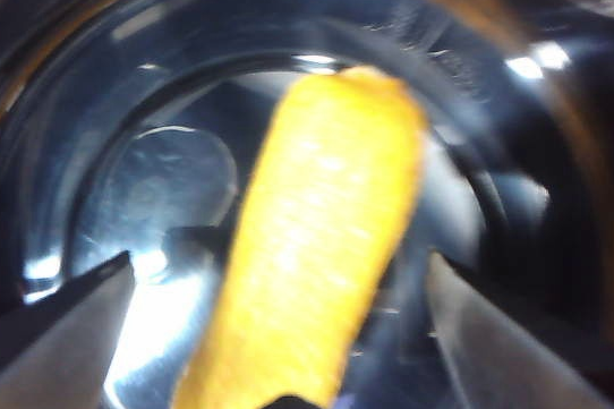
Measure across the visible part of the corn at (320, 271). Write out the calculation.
Physical span ≈ 3.3 cm
Edge pixels: (233, 240), (375, 292)
Span in the image = sqrt((375 - 233)^2 + (292 - 240)^2) = 151 px
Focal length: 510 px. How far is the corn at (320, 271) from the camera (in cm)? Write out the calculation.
Depth = focal length * physical span / span in the image = 510 * 3.3 / 151 = 11.1 cm
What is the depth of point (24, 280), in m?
0.156
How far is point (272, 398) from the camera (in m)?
0.109
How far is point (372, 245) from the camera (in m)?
0.109
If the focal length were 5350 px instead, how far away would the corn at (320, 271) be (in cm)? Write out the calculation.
Depth = focal length * physical span / span in the image = 5350 * 3.3 / 151 = 116.9 cm
